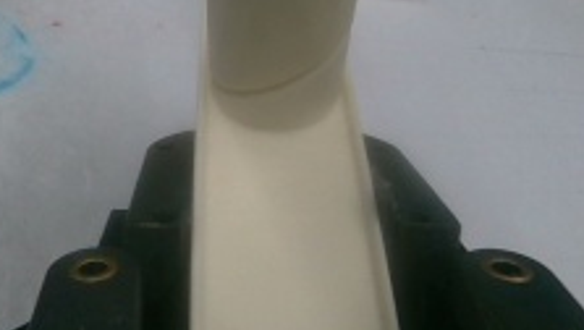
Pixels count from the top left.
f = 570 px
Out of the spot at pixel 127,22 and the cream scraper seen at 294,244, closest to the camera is the cream scraper seen at 294,244.
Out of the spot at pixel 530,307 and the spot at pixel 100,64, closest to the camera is the spot at pixel 530,307.
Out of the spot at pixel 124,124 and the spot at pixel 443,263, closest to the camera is the spot at pixel 443,263.
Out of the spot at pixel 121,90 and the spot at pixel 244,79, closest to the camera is the spot at pixel 244,79.
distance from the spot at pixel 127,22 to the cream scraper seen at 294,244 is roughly 6.8 in
